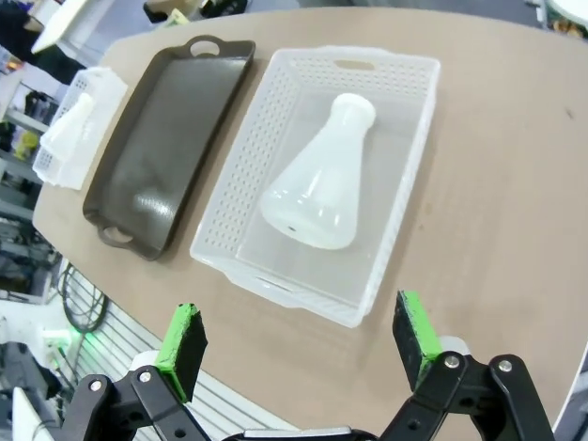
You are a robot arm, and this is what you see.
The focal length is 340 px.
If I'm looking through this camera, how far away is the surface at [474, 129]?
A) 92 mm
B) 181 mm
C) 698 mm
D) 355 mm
D
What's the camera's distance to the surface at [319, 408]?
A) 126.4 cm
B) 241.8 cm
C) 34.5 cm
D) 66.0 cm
C
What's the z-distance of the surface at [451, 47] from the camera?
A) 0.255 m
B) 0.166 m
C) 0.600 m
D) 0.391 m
D
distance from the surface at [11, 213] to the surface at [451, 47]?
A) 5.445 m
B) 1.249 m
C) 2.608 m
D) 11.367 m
C
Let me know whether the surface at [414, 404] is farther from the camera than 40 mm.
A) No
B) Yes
B
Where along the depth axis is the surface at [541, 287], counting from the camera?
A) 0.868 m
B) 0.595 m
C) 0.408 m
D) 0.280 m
D
